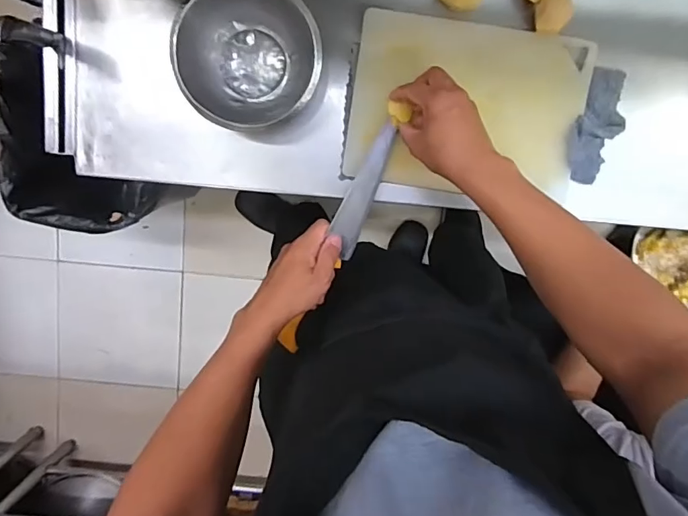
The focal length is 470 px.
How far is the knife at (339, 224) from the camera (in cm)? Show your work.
Opposite edges: (394, 121), (290, 351)
True span across the view ≈ 32.6 cm
Span in pixels = √((394 − 290)² + (351 − 121)²) = 252 px
Distance = focal length × true span ÷ span in pixels = 470 × 32.6 ÷ 252 = 60.8 cm
